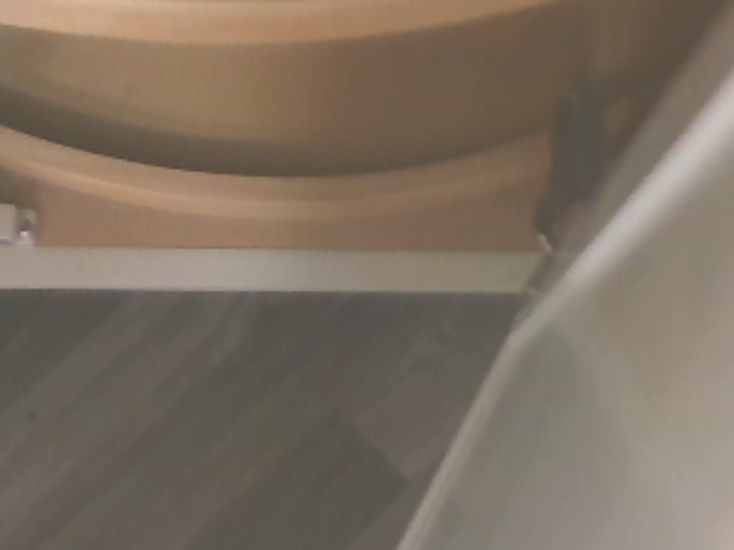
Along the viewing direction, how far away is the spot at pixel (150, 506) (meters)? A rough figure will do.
0.90 meters.
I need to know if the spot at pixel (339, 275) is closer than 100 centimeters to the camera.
Yes.
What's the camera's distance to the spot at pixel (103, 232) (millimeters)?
825 millimeters.
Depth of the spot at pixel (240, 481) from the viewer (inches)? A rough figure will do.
35 inches.
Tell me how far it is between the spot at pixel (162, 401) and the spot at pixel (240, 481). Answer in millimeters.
66 millimeters.
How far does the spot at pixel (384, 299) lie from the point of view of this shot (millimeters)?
910 millimeters.
